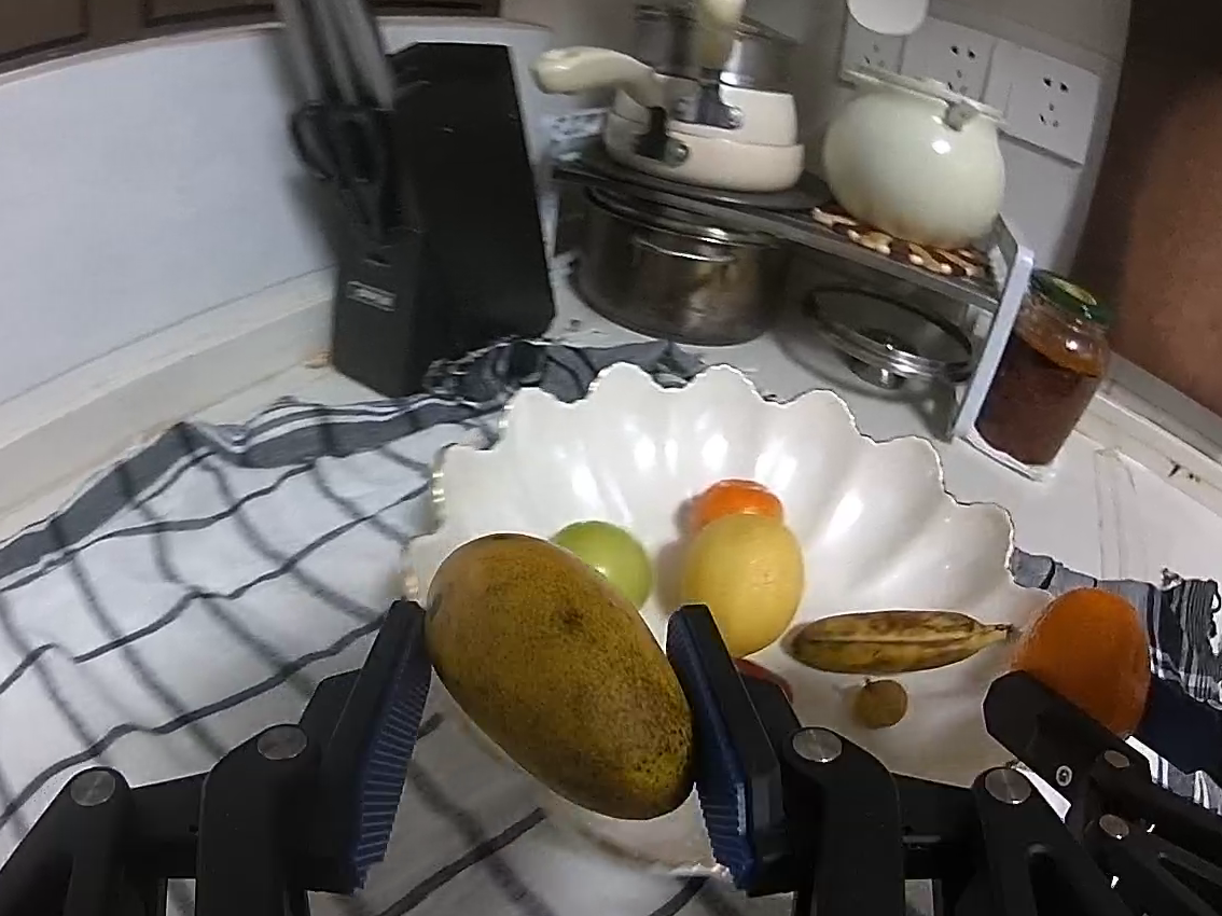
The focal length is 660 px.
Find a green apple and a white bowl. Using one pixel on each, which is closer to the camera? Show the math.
Green apple: at (607, 547), depth ≈ 27.2 cm
White bowl: at (870, 509), depth ≈ 33.5 cm
Comparison: 27.2 < 33.5
Closer: green apple
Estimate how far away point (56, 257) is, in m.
0.300
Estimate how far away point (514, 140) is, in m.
0.404
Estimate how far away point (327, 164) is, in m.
0.359
